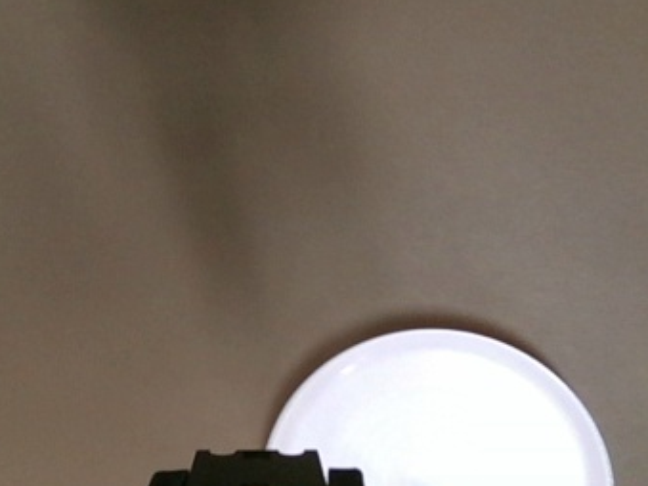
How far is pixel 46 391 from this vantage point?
1.391 feet

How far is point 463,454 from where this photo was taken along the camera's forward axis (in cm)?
40.0

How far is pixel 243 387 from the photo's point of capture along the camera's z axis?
0.413 metres

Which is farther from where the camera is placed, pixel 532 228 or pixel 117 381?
pixel 117 381

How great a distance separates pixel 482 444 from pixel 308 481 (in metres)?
0.274

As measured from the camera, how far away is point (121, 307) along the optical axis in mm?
415

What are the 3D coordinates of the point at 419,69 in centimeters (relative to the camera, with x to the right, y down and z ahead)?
(5.0, -9.1, 38.9)

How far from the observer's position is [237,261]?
0.407 meters

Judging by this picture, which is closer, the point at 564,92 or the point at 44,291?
the point at 564,92

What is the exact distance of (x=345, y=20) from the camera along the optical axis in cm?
39.0

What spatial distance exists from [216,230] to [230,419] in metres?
0.107

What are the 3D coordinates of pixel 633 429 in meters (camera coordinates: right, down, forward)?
(0.165, 0.099, 0.398)

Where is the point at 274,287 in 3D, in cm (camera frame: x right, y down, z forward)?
(-2.7, 2.5, 40.6)

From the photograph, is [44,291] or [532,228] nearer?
[532,228]

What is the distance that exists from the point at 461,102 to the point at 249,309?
159 mm

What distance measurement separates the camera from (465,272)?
397mm

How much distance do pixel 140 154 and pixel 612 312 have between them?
0.268 m

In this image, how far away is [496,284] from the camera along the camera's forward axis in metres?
0.396

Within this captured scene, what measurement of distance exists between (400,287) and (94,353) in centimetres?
17.7

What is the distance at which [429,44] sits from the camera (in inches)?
15.25

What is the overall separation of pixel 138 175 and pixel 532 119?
0.213 m
